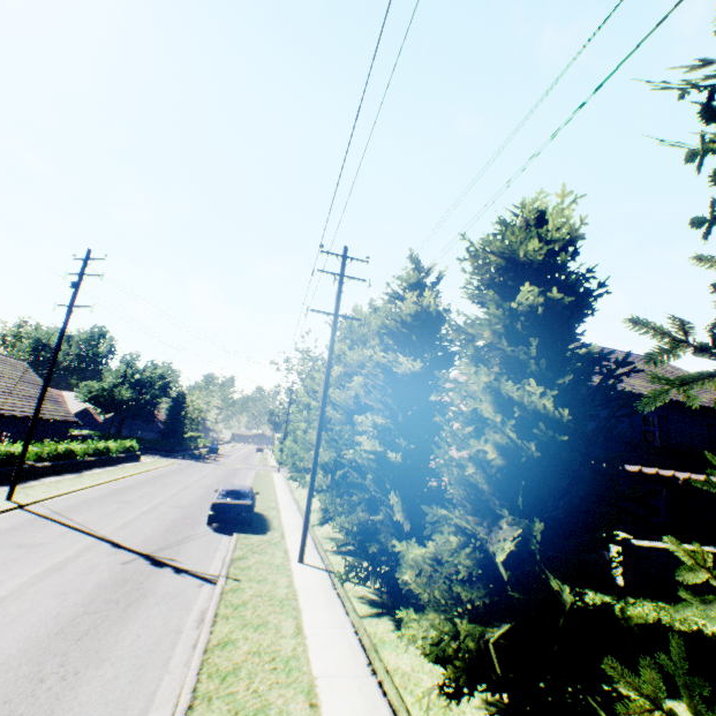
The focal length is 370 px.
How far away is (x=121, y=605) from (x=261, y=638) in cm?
343

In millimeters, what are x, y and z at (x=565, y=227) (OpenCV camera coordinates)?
(3630, -2266, 6463)

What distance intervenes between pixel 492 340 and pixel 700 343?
377 cm

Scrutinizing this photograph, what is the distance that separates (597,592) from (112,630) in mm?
12764

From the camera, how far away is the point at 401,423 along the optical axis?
1194 centimetres

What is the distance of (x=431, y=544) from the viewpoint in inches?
240

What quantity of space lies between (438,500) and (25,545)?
12432mm

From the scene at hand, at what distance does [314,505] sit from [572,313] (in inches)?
792

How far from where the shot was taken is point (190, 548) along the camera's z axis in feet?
42.1

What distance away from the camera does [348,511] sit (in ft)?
35.2

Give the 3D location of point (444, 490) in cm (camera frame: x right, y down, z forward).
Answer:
(244, 373, 1033)

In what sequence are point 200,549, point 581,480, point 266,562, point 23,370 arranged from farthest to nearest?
point 23,370, point 200,549, point 266,562, point 581,480

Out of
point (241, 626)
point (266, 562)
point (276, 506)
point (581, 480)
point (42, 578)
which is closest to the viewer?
point (581, 480)

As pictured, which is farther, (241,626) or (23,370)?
(23,370)

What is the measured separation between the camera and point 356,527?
1053 cm

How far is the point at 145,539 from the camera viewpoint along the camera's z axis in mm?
13179

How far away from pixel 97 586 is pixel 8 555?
3.53m

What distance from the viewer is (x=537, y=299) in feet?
20.5

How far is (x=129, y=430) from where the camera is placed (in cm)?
6330

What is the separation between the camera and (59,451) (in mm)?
24554

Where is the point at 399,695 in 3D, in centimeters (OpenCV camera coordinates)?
(72, 577, 626)

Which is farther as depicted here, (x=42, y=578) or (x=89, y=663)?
(x=42, y=578)
